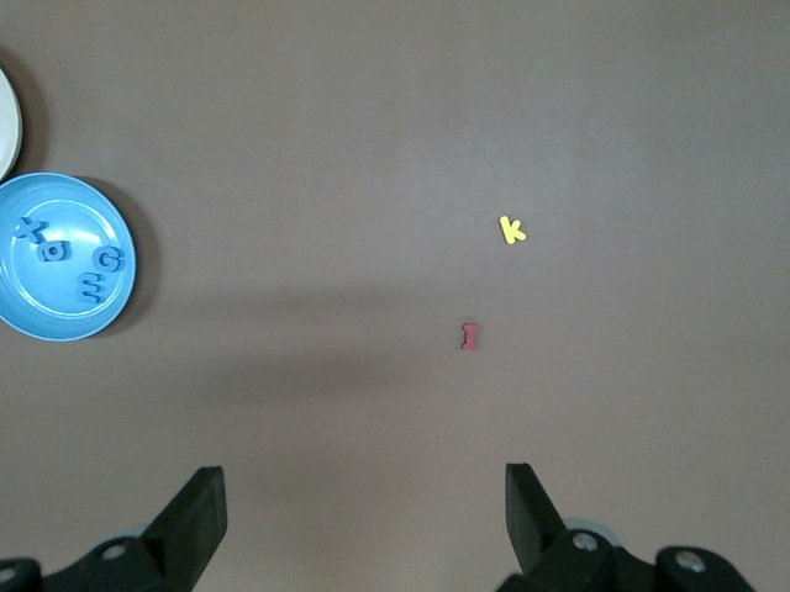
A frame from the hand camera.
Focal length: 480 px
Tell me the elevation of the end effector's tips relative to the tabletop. 0.412 m
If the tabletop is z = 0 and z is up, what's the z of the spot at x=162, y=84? 0.000 m
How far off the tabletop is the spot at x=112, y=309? 0.018 m
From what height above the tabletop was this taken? 0.567 m
